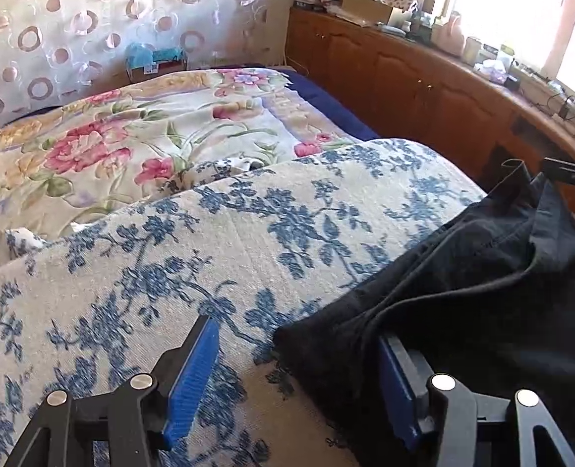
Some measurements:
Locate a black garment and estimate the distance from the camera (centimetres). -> (487, 292), 10.7 cm
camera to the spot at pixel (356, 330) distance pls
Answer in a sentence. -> The depth of the spot at pixel (356, 330) is 10.9 cm.
